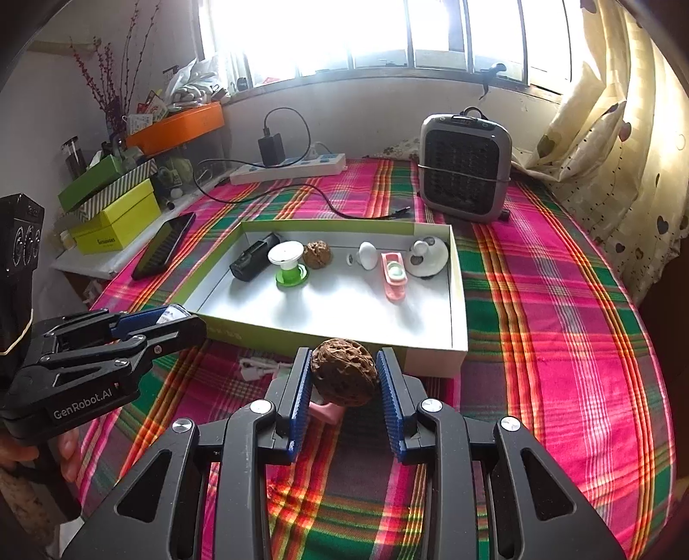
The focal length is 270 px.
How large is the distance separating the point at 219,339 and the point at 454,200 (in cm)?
30.4

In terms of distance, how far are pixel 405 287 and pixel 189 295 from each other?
205mm

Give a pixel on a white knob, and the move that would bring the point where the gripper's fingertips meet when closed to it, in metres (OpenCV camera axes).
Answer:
(366,255), offset (0.022, -0.067, 0.114)

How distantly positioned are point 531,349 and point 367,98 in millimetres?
591

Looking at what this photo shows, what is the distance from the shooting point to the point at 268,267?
27.8 cm

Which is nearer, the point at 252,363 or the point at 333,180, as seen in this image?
the point at 252,363

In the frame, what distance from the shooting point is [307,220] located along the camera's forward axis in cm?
27.8

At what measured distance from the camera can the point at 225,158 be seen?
649 millimetres

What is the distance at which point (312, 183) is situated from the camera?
1.496 feet

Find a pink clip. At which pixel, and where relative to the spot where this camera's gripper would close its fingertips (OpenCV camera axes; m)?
(394,269), offset (0.043, -0.053, 0.090)

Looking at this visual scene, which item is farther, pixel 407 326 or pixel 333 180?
pixel 333 180

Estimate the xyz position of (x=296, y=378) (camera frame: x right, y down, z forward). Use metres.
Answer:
(-0.017, 0.033, 0.094)

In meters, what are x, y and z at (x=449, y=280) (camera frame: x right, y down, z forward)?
(0.099, -0.008, 0.231)

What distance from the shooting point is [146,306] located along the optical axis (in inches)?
10.37

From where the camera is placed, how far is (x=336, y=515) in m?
0.110

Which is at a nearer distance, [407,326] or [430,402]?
[430,402]

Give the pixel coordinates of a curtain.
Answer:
(603, 142)

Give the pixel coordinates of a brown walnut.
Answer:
(343, 377)

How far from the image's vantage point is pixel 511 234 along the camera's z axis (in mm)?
285

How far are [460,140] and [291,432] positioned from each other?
0.319 meters

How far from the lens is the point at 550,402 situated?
0.442 feet
